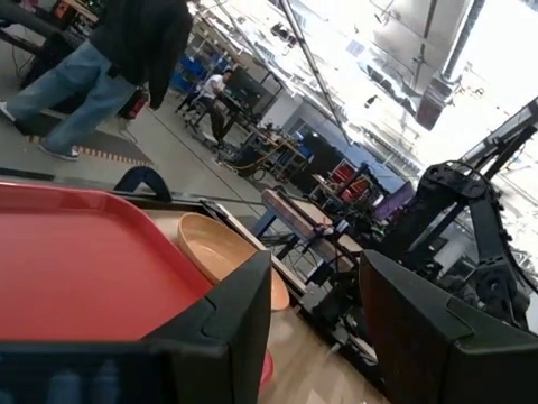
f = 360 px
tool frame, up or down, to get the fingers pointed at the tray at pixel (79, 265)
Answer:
The gripper should go down.
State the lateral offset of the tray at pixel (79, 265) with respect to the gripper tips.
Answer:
24.4 centimeters left or so.
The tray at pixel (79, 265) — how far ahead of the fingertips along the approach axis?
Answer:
About 25.9 centimeters.
